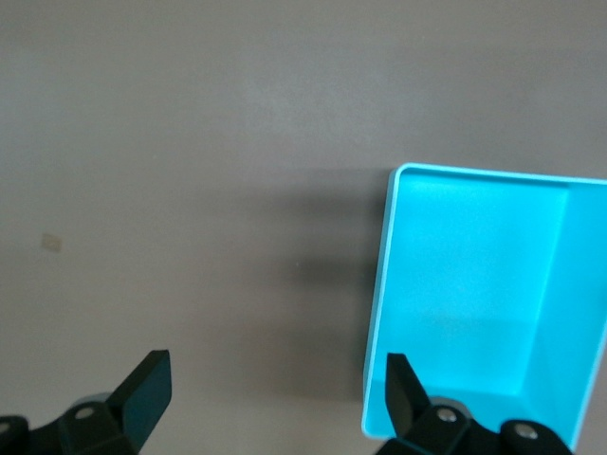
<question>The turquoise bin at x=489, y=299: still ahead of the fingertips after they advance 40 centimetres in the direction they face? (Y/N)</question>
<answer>N</answer>
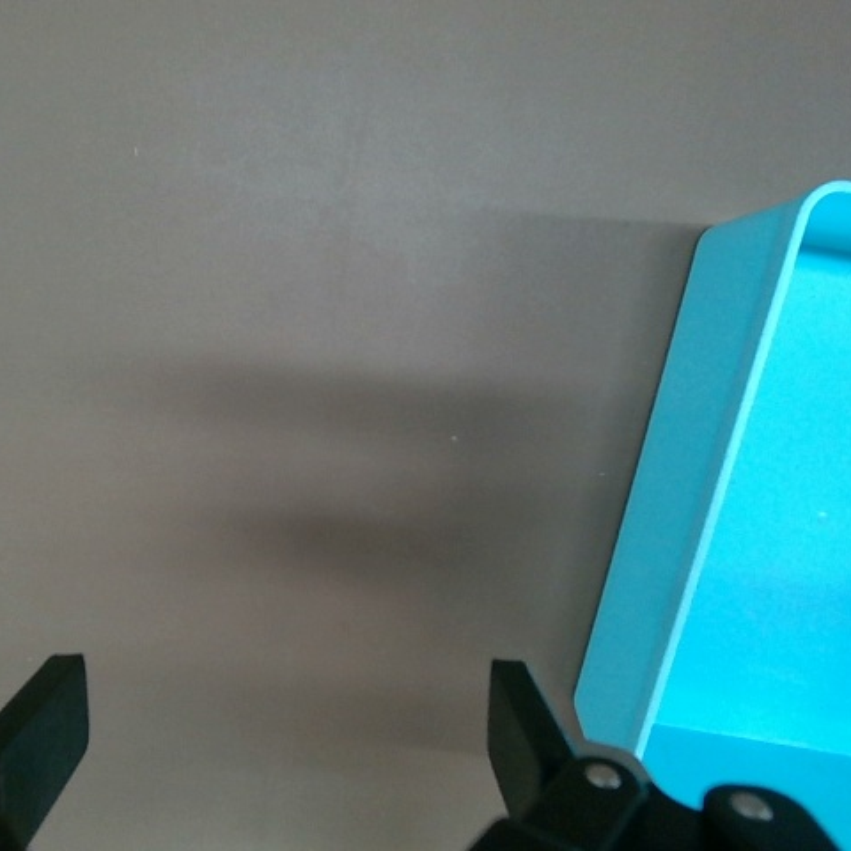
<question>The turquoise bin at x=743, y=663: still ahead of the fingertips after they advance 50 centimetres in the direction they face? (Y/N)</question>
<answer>N</answer>
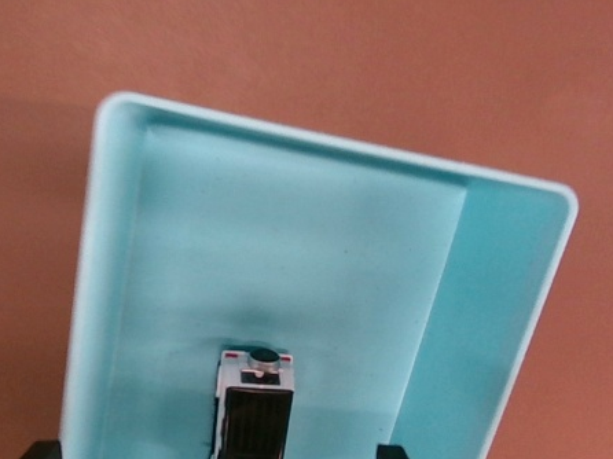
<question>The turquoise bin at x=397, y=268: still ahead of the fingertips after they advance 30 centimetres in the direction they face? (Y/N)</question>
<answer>N</answer>
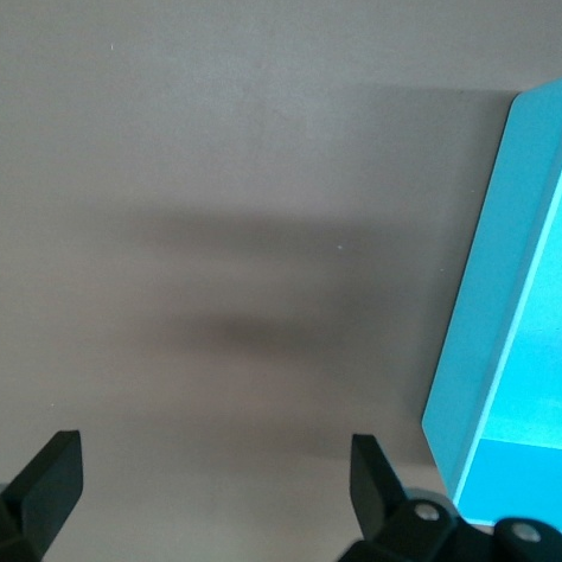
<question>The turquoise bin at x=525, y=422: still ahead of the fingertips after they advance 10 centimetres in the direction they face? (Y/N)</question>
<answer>Y</answer>
